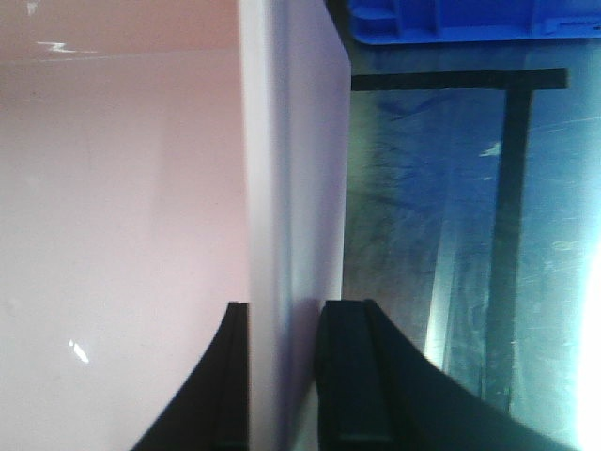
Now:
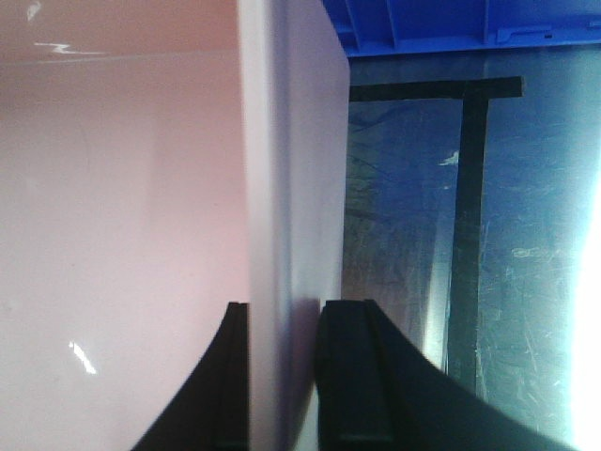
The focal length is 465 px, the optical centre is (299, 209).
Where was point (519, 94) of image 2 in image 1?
[564, 86]
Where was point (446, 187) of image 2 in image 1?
[486, 178]
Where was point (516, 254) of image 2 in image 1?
[558, 246]
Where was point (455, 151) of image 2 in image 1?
[497, 142]
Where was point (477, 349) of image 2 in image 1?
[514, 341]
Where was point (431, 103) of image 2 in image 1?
[472, 93]
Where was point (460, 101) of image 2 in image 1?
[503, 91]
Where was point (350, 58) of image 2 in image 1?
[390, 46]
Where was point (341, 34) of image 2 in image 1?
[382, 20]
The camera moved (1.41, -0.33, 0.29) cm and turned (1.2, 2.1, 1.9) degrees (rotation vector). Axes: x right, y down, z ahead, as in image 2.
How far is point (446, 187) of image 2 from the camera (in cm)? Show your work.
Match in image 1: (486, 178)
Lens distortion: small
Corrected for the turn = (486, 178) rotated by (-1.2, -2.1, -1.9) degrees = (465, 182)
Shift in x = 465 − 446 = 19 px
Pixels from centre = 465 − 299 = 166 px
Depth = (focal length × move right − pixels from centre × move ahead) / shift = (465 × 1.41 − 166 × 0.29) / 19 = (655.65 − 48.14) / 19 = 607.51 / 19 = 32.0 cm
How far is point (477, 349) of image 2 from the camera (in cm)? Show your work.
Match in image 1: (514, 341)
Lens distortion: small
Corrected for the turn = (514, 341) rotated by (-1.2, -2.1, -1.9) degrees = (499, 342)
Shift in x = 499 − 477 = 22 px
Pixels from centre = 499 − 299 = 200 px
Depth = (focal length × move right − pixels from centre × move ahead) / shift = (465 × 1.41 − 200 × 0.29) / 22 = (655.65 − 58) / 22 = 597.65 / 22 = 27.2 cm
